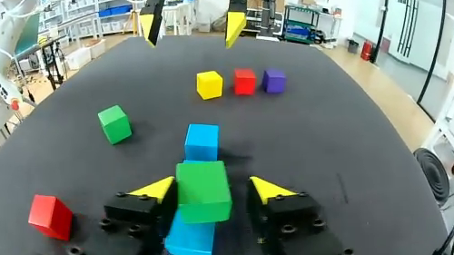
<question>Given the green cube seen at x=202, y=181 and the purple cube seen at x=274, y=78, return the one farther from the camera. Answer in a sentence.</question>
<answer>Between the purple cube seen at x=274, y=78 and the green cube seen at x=202, y=181, the one that lies farther from the camera is the purple cube.</answer>
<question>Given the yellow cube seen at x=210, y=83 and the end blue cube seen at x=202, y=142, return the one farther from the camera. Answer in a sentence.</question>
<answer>Between the end blue cube seen at x=202, y=142 and the yellow cube seen at x=210, y=83, the one that lies farther from the camera is the yellow cube.</answer>
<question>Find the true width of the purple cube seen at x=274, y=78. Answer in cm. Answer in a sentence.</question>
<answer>In reality, the purple cube seen at x=274, y=78 is 4 cm wide.</answer>
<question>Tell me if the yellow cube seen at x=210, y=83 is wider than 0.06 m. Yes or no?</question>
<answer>No.</answer>
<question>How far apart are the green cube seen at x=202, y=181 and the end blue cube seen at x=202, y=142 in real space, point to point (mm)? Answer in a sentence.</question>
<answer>The 3D distance between the green cube seen at x=202, y=181 and the end blue cube seen at x=202, y=142 comes to 71 mm.</answer>
